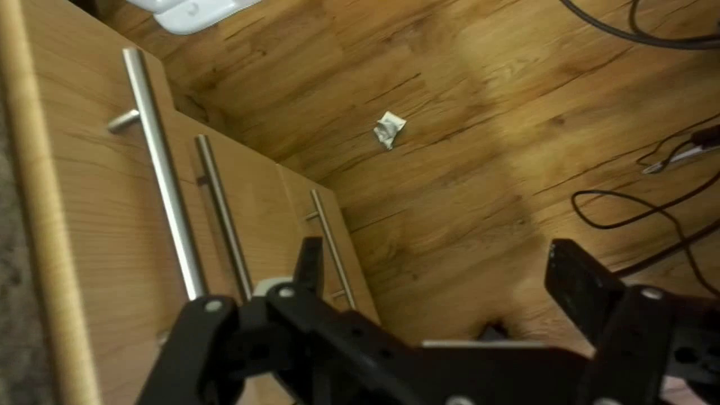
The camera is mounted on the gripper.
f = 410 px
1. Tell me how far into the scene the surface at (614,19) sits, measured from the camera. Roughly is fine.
37 inches.
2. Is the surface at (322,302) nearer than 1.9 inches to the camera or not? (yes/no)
No.
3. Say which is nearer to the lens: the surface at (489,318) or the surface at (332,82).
The surface at (489,318).
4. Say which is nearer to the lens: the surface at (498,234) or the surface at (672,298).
The surface at (672,298).
